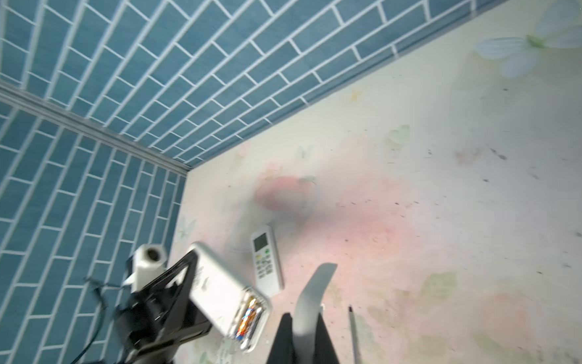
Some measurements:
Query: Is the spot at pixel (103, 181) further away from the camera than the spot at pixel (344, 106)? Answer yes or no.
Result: yes
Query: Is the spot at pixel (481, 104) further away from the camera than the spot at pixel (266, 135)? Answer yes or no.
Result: no
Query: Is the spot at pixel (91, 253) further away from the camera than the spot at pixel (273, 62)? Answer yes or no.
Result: yes
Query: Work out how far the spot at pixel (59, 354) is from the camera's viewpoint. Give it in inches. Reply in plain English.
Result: The distance between the lens and the spot at pixel (59, 354) is 20.8 inches.
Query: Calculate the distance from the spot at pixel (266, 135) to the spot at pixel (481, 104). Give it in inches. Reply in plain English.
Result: The actual distance between the spot at pixel (266, 135) and the spot at pixel (481, 104) is close to 17.6 inches.
